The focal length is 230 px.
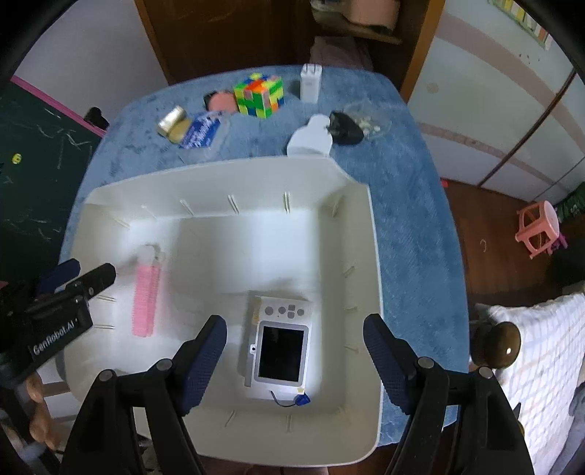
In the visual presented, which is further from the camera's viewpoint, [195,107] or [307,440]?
[195,107]

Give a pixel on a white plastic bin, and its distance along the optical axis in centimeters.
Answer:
[369, 255], 15.7 centimeters

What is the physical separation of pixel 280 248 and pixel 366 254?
0.329 ft

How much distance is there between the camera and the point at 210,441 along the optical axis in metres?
0.125

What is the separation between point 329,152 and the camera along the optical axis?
0.271 metres

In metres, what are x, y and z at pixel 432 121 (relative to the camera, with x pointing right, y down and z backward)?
(0.548, -0.551, -0.661)

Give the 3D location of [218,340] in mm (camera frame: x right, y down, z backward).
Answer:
(-36, 38, -96)

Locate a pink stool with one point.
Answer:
(539, 228)

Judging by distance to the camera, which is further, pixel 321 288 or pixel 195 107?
pixel 195 107

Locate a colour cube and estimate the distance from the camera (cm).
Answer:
[259,95], 25.0 cm

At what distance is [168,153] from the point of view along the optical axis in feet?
0.922

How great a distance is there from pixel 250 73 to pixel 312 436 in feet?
1.887

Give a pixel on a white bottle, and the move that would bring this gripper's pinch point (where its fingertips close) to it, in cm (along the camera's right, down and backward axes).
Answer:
[310, 140], offset (1.7, -18.3, -12.6)

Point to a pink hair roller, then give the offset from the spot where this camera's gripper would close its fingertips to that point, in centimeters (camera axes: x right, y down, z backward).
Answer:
(146, 299), offset (-16.2, 0.8, -7.2)

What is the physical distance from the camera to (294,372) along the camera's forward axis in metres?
0.178

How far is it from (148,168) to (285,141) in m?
0.216

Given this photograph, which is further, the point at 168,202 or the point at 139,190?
the point at 168,202

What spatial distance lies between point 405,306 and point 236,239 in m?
0.195

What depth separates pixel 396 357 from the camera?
74 mm

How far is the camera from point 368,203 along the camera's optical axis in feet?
0.512

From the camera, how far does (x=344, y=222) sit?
22.2cm

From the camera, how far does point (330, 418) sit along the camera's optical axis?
177 mm
